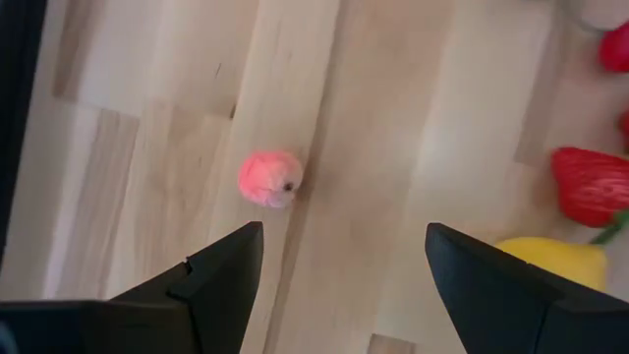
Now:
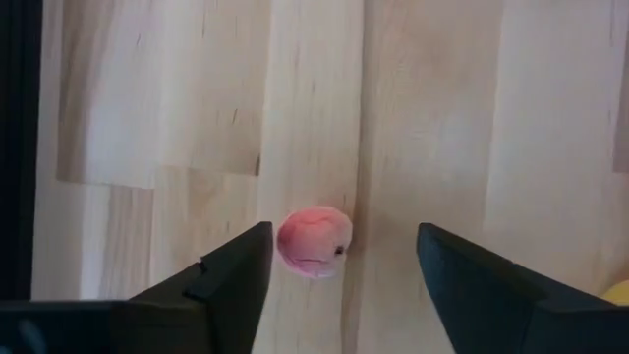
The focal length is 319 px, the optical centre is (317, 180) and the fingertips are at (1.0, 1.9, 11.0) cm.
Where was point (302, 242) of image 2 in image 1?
[258, 175]
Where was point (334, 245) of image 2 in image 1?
[285, 180]
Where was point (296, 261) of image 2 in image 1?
[251, 189]
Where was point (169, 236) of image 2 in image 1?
[148, 161]
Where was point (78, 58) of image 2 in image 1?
out of view
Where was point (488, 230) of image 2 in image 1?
[412, 194]
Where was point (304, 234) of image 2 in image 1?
[261, 169]
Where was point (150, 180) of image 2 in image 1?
[138, 110]
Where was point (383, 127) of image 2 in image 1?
[343, 94]
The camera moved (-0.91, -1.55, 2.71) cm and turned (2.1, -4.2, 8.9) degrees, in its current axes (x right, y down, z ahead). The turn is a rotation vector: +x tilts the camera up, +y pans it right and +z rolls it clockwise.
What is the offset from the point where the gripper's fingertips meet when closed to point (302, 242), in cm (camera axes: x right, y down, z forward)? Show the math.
Match in image 1: (258, 175)
Lens distortion: small
Corrected for the turn = (258, 175) rotated by (-2.1, 4.2, -8.9) degrees = (283, 194)
Shift in y = 194 − 242 = -48 px
Pixels from centre = 194 − 180 = 14 px
Depth = (focal length × move down − pixels from centre × move ahead) / shift = (319 × (-1.55) − 14 × 2.71) / (-48) = (-494.45 − 37.94) / (-48) = -532.39 / (-48) = 11.1 cm
Right of the camera = (x − centre x) × depth / focal length = (302 − 317) × 11.1 / 319 = -0.5 cm
Down from the camera = (y − centre y) × depth / focal length = (242 − 180) × 11.1 / 319 = 2.2 cm
From the fingertips = (right, down, depth) − fingertips = (-0.5, 2.2, 11.1) − (1.0, 1.9, 11.0) = (-1.5, 0.3, 0.1) cm
If I closed now, would that point be between the fingertips? yes
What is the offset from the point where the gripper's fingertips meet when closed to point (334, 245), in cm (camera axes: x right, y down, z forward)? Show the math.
Match in image 1: (285, 180)
Lens distortion: small
Corrected for the turn = (285, 180) rotated by (-2.1, 4.2, -8.9) degrees = (310, 195)
Shift in y = 195 − 245 = -50 px
Pixels from centre = 195 − 180 = 15 px
Depth = (focal length × move down − pixels from centre × move ahead) / shift = (319 × (-1.55) − 15 × 2.71) / (-50) = (-494.45 − 40.65) / (-50) = -535.1 / (-50) = 10.7 cm
Right of the camera = (x − centre x) × depth / focal length = (334 − 317) × 10.7 / 319 = 0.6 cm
Down from the camera = (y − centre y) × depth / focal length = (245 − 180) × 10.7 / 319 = 2.2 cm
From the fingertips = (right, down, depth) − fingertips = (0.6, 2.2, 10.7) − (1.0, 1.9, 11.0) = (-0.4, 0.3, -0.3) cm
If I closed now, would that point be between the fingertips? yes
